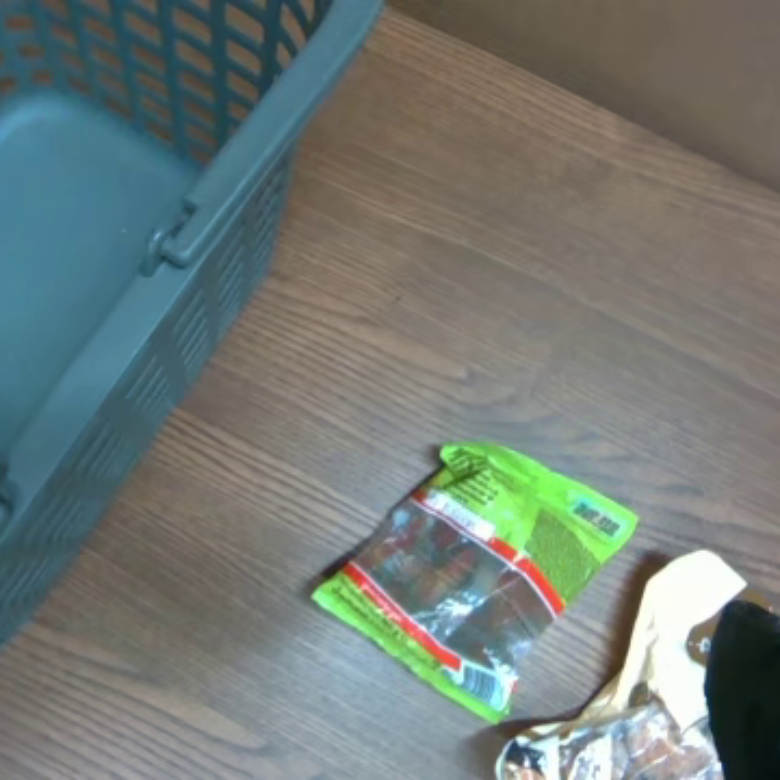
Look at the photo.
The packet located at (488, 549): still ahead of the fingertips after they advance 20 centimetres in the direction they face? Write 1 for yes and 0 for no.
1
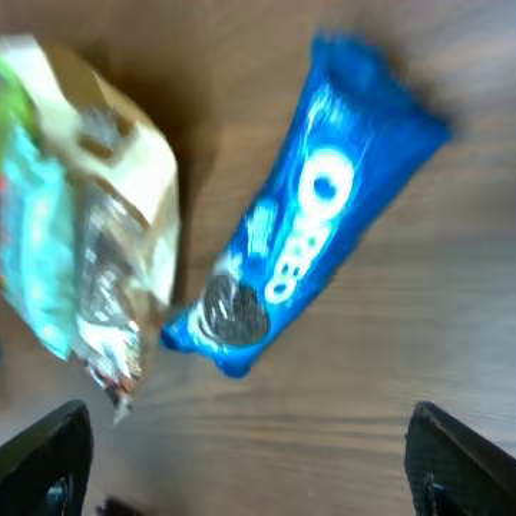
The Oreo packet located at (363, 136): still ahead of the fingertips after they advance 20 centimetres in the direction they face? Write 1 for yes and 0 for no.
0
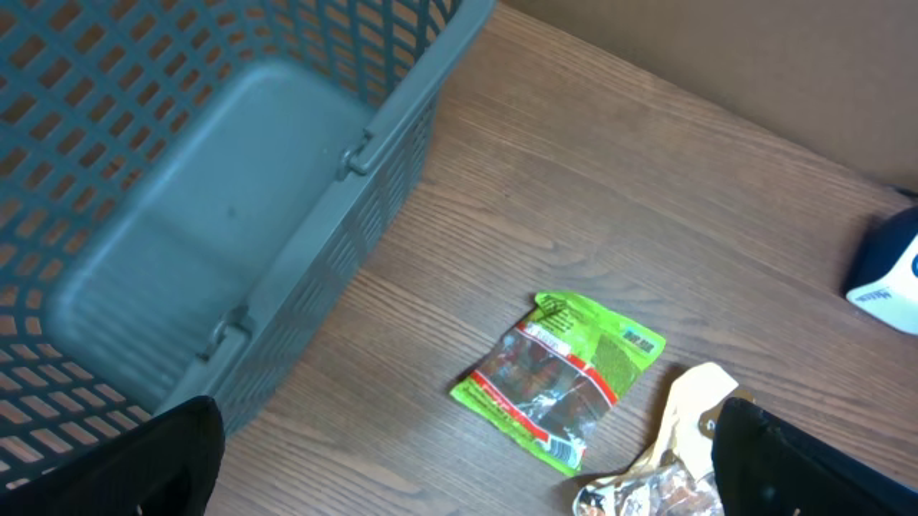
The packet located at (571, 357): still ahead of the fingertips after they advance 70 centimetres in the direction they face? Write 1 for yes and 0 for no.
0
